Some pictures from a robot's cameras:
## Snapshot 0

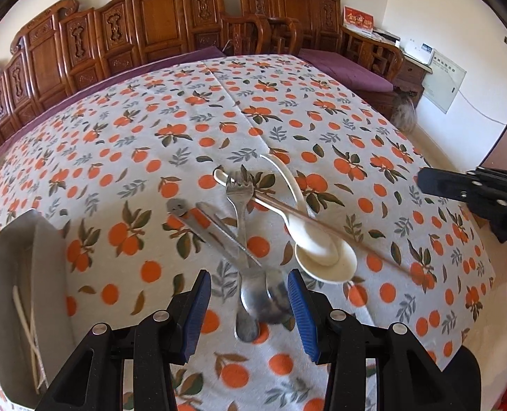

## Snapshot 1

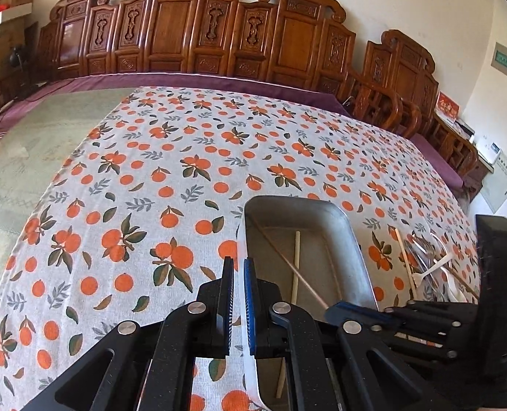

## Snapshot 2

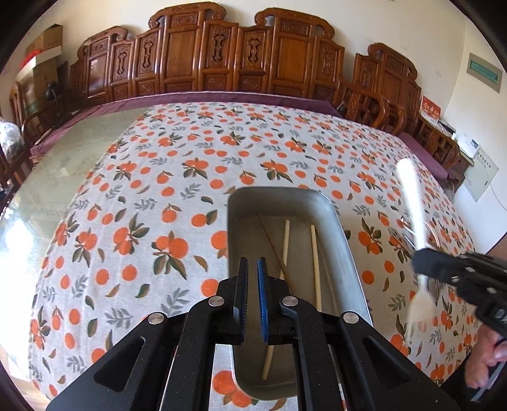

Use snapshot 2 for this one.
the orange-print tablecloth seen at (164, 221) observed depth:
24.2 cm
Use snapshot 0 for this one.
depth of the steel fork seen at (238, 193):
20.5 cm
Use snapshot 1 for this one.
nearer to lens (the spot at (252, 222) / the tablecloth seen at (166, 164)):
the spot at (252, 222)
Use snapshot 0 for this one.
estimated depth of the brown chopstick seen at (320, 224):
19.0 cm
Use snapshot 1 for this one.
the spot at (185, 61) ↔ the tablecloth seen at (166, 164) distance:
104.1 cm
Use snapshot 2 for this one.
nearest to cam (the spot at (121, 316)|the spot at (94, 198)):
the spot at (121, 316)
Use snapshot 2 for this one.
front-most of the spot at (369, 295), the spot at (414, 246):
the spot at (369, 295)
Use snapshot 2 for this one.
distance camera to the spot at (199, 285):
19.5 cm
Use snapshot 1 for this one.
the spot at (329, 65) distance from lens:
108.6 cm
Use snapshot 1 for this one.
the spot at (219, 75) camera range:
109.7 cm
